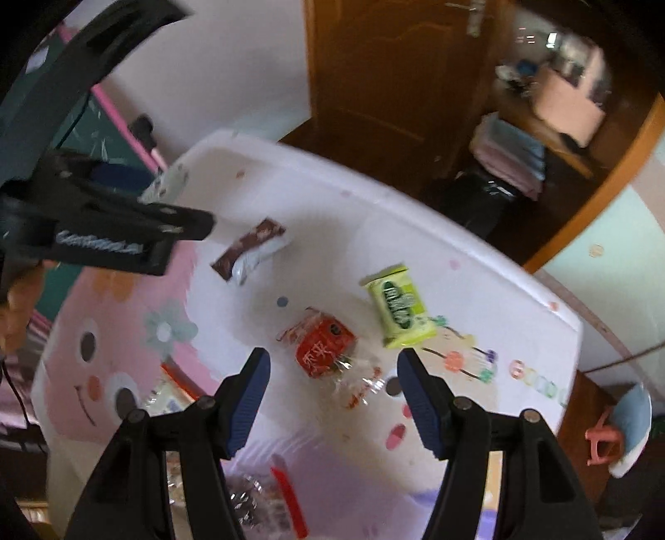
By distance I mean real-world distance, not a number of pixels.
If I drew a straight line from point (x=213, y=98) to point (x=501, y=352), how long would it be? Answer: approximately 46.5 inches
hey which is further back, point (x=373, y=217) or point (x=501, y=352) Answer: point (x=373, y=217)
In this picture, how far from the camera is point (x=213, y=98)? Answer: approximately 29.0 inches
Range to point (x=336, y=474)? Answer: approximately 6.8 inches
